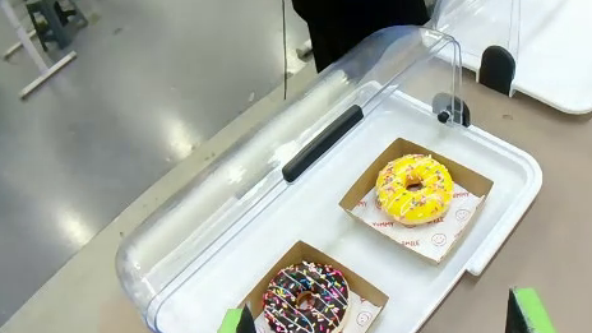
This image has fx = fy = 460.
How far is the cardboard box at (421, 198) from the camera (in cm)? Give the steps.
True span ≈ 14.4 cm
Opposite edges: (367, 167), (469, 226)
Span in the image = √((469 − 367)² + (226 − 167)²) = 118 px
Depth = focal length × true span / span in the image = 460 × 14.4 / 118 = 56.1 cm
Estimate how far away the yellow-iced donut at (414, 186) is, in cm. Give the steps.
True span ≈ 9.0 cm
Opposite edges: (377, 190), (452, 190)
Span in the image = 452 − 377 = 75 px
Depth = focal length × true span / span in the image = 460 × 9.0 / 75 = 55.2 cm
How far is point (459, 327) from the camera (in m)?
0.470
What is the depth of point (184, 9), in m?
2.450
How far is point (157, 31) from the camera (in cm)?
233.3
